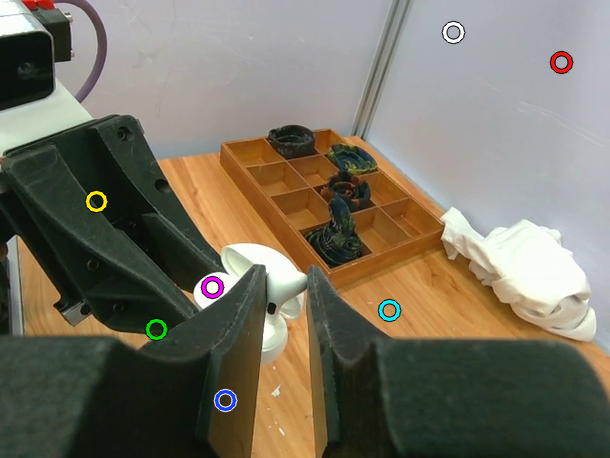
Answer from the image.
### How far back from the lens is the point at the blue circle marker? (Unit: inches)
Depth: 3.0 in.

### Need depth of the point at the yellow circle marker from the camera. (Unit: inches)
Somewhere near 7.2 in.

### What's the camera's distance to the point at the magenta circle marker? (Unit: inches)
The camera is 6.7 in from the point at the magenta circle marker.

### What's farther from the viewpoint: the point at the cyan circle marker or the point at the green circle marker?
The point at the cyan circle marker is further away.

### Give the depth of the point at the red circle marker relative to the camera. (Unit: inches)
That's 21.7 in.

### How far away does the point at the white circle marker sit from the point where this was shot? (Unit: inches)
Somewhere near 27.0 in.

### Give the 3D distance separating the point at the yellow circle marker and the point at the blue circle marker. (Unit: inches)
Straight line: 5.7 in.

